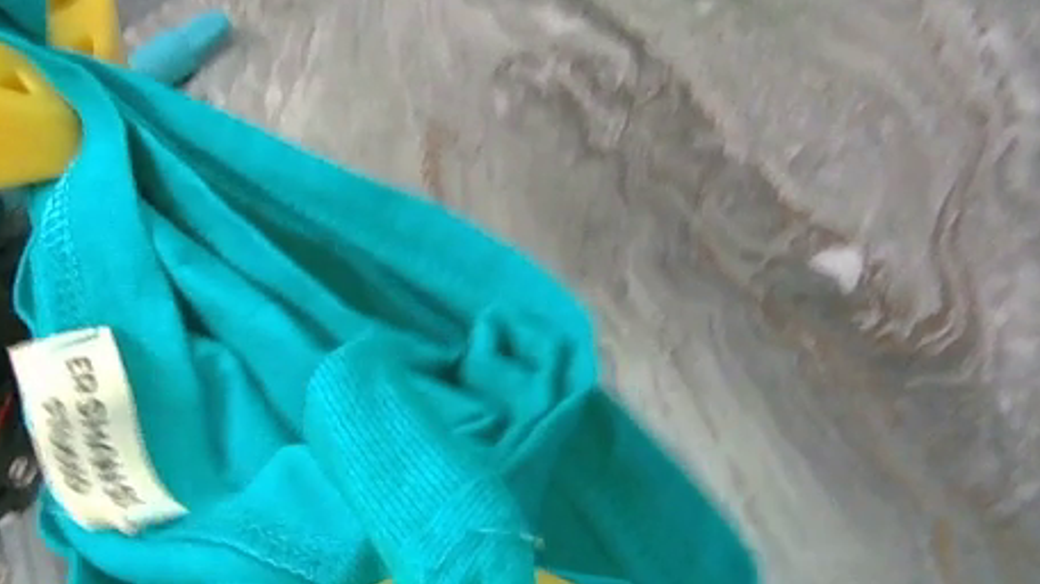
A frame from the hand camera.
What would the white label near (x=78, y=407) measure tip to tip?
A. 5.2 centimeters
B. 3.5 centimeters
B
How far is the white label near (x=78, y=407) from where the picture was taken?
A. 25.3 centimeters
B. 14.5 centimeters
B
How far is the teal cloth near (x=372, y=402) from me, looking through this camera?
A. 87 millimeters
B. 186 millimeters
A
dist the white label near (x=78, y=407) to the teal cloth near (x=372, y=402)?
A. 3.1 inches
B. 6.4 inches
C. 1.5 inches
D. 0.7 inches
A
